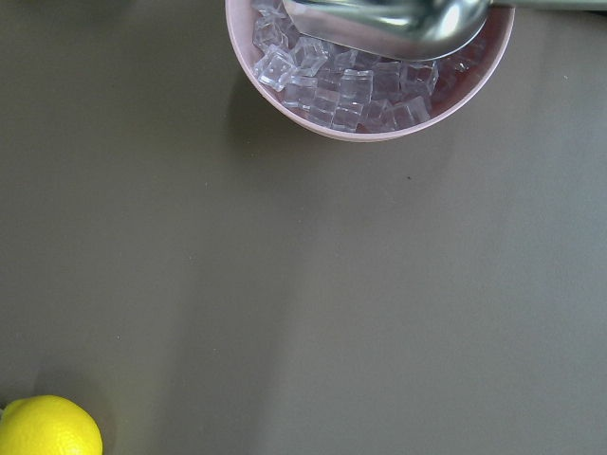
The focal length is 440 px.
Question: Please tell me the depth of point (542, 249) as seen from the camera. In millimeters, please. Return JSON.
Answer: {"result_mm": 373}

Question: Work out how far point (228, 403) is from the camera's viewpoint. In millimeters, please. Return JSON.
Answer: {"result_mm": 378}

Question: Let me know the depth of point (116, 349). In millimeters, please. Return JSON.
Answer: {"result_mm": 387}

